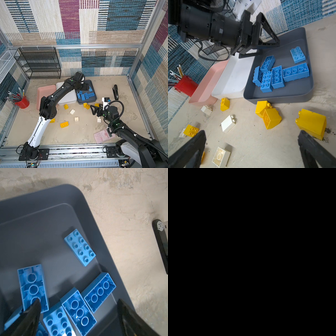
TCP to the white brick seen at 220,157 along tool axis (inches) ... 2.7
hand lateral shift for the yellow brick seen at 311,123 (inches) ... 4.1 right
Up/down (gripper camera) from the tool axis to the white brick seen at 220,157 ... down
